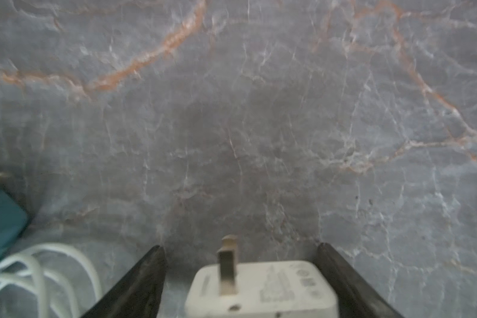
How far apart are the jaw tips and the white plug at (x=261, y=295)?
About 2.5 centimeters
